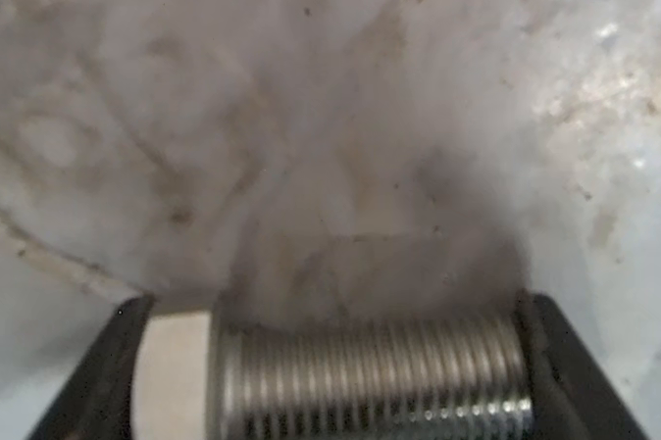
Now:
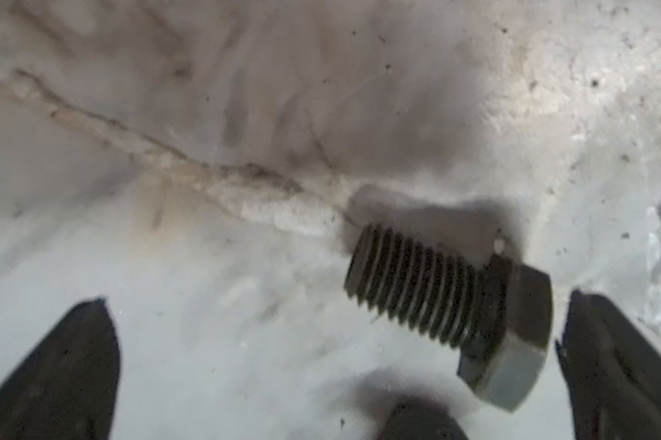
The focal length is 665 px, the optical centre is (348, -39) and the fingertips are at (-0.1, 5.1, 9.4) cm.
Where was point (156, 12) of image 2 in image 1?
[150, 145]
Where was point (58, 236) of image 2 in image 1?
[25, 384]
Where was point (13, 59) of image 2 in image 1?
out of view
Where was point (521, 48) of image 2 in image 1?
[607, 218]
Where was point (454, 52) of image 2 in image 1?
[521, 217]
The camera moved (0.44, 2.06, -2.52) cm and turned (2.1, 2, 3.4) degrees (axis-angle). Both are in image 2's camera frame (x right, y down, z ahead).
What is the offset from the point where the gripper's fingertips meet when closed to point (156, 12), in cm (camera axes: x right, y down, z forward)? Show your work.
In image 1: (150, 145)
Lens distortion: small
Corrected for the turn = (150, 145) rotated by (-2.1, -2, -3.4) degrees = (134, 186)
Shift in y = 186 - 12 = 174 px
Pixels from centre = 186 - (-39) = 225 px
Depth = (focal length * move down - pixels from centre * move ahead) / shift = (665 * 2.06 - 225 * (-2.52)) / 174 = (1369.9 - (-567)) / 174 = 1936.9 / 174 = 11.1 cm
Right of the camera = (x - centre x) * depth / focal length = (156 - 348) * 11.1 / 665 = -3.2 cm
Down from the camera = (y - centre y) * depth / focal length = (12 - (-39)) * 11.1 / 665 = 0.9 cm
From the fingertips = (right, down, depth) - fingertips = (-3.2, 0.9, 11.1) - (-0.1, 5.1, 9.4) = (-3.1, -4.2, 1.7) cm
Would the fingertips close on that exact spot? no
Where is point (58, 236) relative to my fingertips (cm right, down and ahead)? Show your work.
In image 1: (25, 384)
Lens distortion: small
Corrected for the turn = (25, 384) rotated by (-2.1, -2, -3.4) degrees = (15, 447)
Shift in y = 447 - 236 = 211 px
Pixels from centre = 447 - (-39) = 486 px
Depth = (focal length * move down - pixels from centre * move ahead) / shift = (665 * 2.06 - 486 * (-2.52)) / 211 = (1369.9 - (-1224.72)) / 211 = 2594.62 / 211 = 12.3 cm
Right of the camera ~ -5.4 cm
Down from the camera ~ 4.7 cm
From the fingertips = (right, down, depth) - fingertips = (-5.4, 4.7, 12.3) - (-0.1, 5.1, 9.4) = (-5.3, -0.4, 2.9) cm
Would the fingertips close on that exact spot? no
